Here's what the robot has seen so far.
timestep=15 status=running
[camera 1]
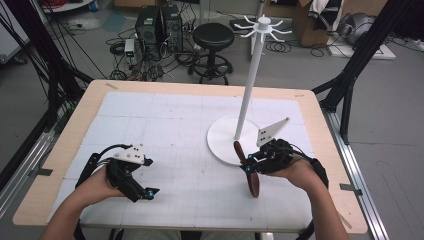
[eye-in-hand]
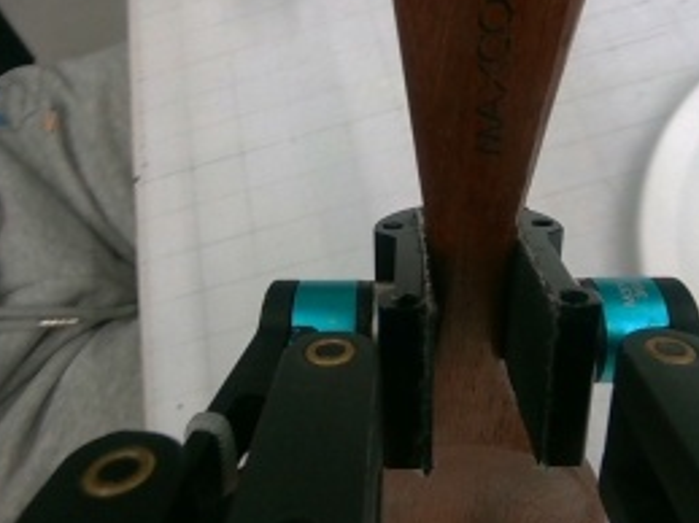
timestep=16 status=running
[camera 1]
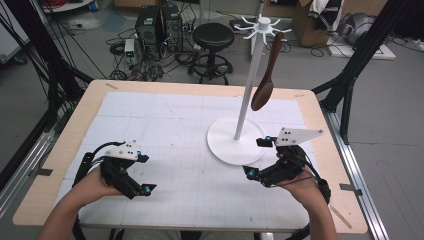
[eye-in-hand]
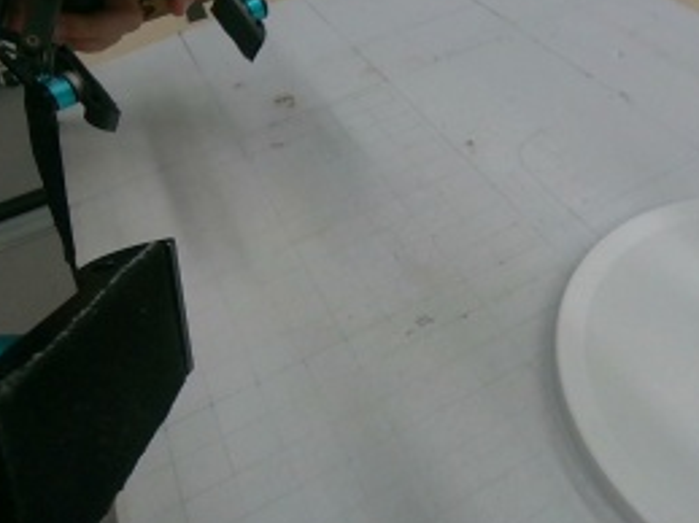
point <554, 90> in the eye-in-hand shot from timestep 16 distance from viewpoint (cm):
41
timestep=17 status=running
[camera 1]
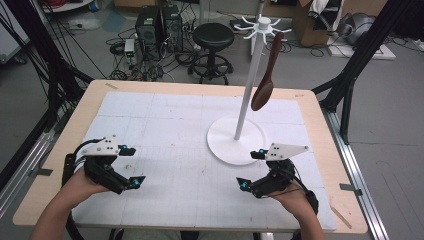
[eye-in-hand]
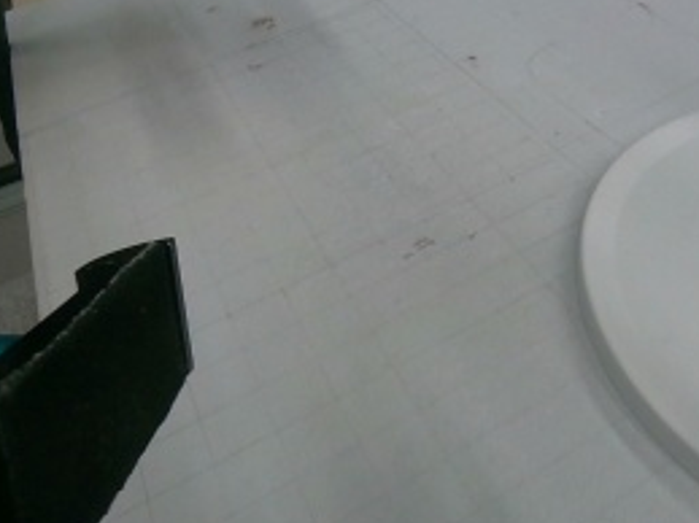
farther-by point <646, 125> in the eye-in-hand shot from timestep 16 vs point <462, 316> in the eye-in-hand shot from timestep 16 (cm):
7
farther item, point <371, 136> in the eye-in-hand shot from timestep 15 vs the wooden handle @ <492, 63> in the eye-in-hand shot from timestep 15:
point <371, 136> in the eye-in-hand shot from timestep 15
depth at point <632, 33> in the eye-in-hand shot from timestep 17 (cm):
33
